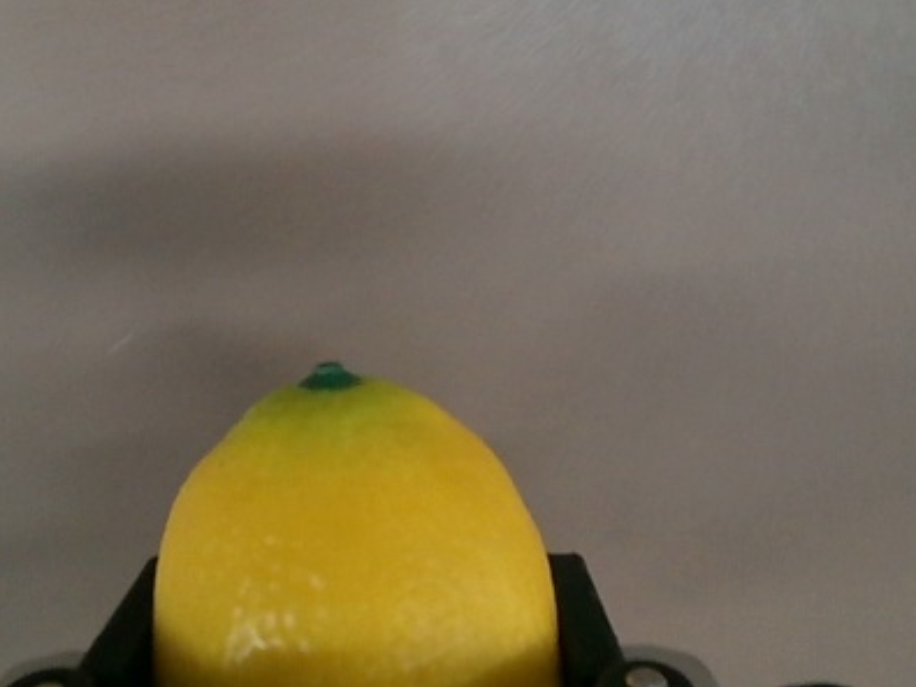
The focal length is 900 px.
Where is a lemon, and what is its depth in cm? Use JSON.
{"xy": [355, 632], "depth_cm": 11.0}
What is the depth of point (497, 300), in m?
0.23
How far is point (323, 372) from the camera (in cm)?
15.2
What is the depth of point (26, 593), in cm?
25.0
